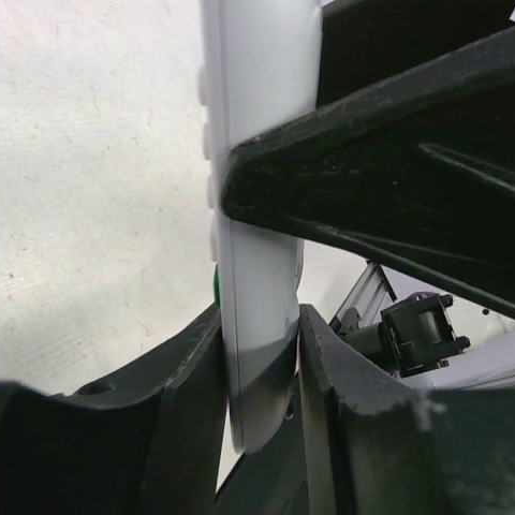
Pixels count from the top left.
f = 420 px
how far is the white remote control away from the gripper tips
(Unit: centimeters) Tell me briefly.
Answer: 9.5 centimetres in a straight line.
